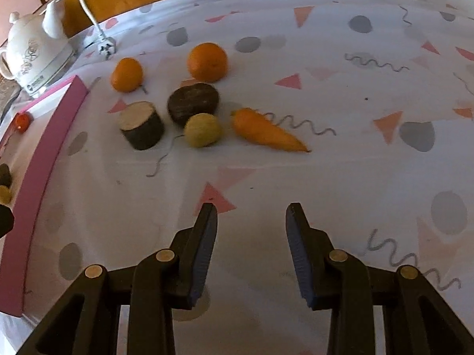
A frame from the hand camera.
Q1. Which way should the wrist camera pan, left or right, to push the patterned cloth seen at (414,106) out of the image soonest?
A1. left

Q2. Split the photo with one vertical cut so the carrot and the dark round fruit seen at (194,102) land in different parts: is the dark round fruit seen at (194,102) in the right or left part?
A2. left

Q3. Which side of the dark round fruit seen at (194,102) is the carrot not on, right or left?
A3. left

Q4. A hand reaching in from which edge of the photo is less likely to knock the patterned cloth seen at (414,106), left or right?
A4. left

